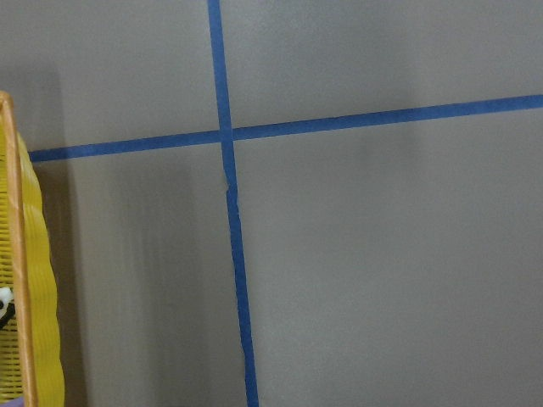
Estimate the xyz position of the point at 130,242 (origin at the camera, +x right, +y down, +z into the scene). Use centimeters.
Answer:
(-12.2, 3.5, 33.7)

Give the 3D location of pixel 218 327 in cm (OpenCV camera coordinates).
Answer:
(-4.6, 10.8, 33.6)

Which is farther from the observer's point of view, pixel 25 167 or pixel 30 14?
pixel 30 14

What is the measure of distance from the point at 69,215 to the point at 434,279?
0.31m

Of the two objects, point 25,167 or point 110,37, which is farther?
point 110,37

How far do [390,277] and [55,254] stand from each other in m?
0.29

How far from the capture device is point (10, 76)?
338mm

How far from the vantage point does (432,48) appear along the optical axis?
312 millimetres

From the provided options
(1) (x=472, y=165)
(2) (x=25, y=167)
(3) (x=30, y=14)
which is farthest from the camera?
(3) (x=30, y=14)

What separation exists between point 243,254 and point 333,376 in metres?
0.13

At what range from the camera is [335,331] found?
330 millimetres

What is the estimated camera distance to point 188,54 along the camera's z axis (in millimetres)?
326

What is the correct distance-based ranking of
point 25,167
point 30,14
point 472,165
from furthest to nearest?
point 30,14
point 472,165
point 25,167

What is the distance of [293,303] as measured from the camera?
0.33 meters

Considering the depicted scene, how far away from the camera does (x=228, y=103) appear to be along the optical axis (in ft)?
1.07

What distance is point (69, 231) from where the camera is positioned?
34.0 cm

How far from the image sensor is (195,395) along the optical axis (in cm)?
34.1

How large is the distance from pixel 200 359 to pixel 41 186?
0.667 ft

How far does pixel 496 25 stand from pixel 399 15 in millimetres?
76

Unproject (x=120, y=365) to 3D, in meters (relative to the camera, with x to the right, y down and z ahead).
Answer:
(-0.134, 0.144, 0.344)

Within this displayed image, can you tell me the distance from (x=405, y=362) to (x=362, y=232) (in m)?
0.11

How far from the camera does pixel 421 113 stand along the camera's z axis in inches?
12.42

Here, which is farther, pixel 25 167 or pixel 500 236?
pixel 500 236
